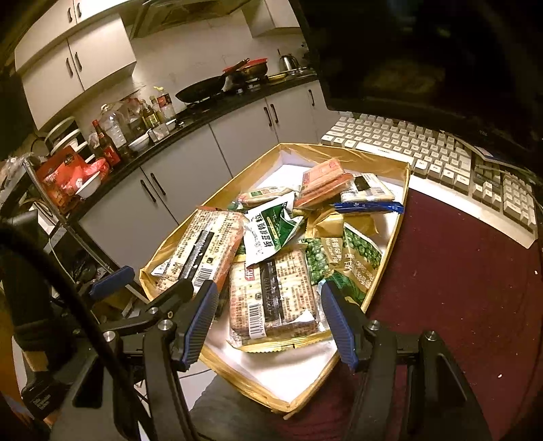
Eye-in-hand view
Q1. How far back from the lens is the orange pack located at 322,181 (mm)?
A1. 219

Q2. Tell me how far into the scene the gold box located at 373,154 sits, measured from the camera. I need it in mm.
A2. 266

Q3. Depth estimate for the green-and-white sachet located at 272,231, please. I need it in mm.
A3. 209

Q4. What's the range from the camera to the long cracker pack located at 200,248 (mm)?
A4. 200

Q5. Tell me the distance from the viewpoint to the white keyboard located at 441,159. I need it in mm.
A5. 234

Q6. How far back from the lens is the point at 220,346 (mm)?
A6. 177

